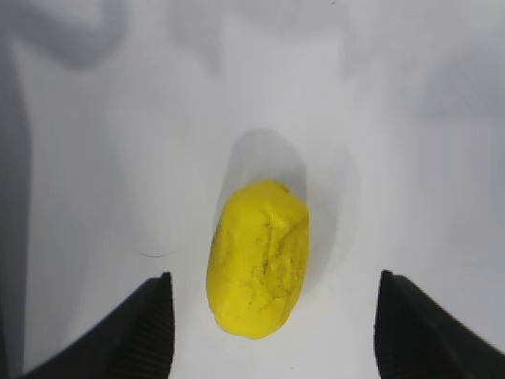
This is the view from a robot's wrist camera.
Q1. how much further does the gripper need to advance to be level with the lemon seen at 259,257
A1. Approximately 64 millimetres.

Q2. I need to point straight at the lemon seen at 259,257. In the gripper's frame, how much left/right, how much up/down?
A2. 5 millimetres left, 22 millimetres down.

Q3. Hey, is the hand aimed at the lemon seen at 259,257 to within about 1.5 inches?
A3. yes

